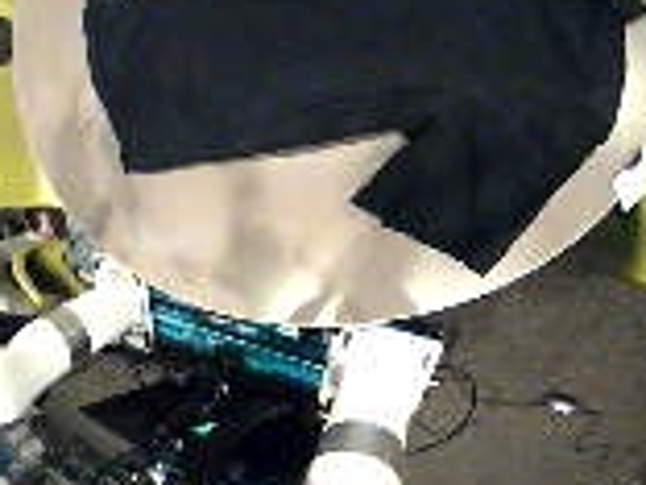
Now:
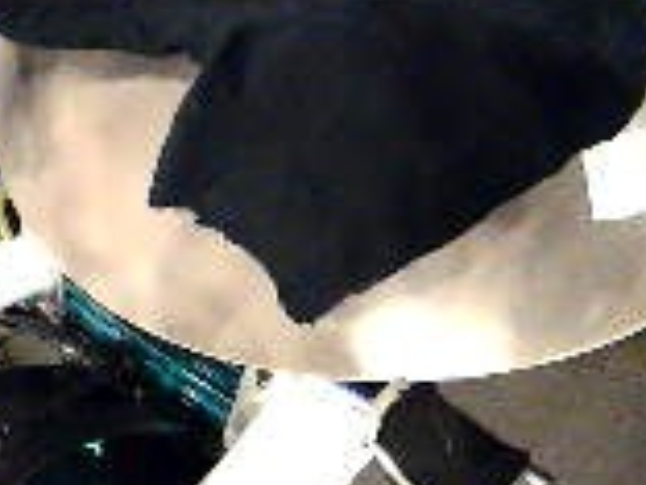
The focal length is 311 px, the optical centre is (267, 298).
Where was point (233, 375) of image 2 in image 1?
[322, 345]
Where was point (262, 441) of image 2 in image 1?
[360, 378]
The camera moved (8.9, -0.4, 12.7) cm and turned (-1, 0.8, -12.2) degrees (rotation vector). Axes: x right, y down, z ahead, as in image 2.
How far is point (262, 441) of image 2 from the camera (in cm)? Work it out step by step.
Same point in image 1: (360, 378)
Lens distortion: too large to triangulate
Depth ≈ 23.8 cm
